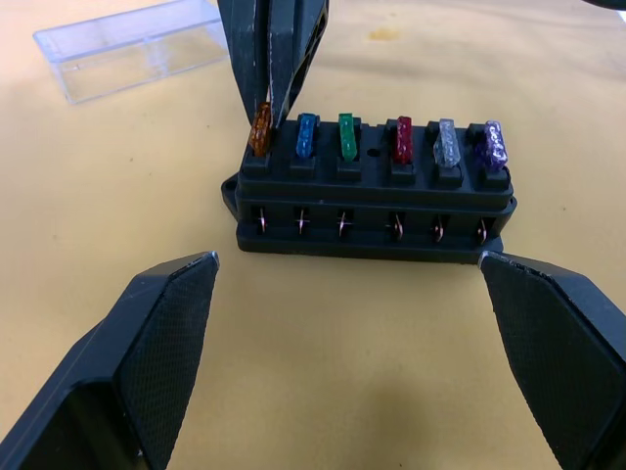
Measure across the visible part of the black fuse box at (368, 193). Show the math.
Real span ≈ 4.8 cm
Edges: (365, 258), (372, 127)
Span in the image = √((372 − 365)² + (258 − 127)²) = 131 px
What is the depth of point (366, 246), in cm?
13.5
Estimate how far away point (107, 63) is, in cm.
21.6
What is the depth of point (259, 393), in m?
0.108
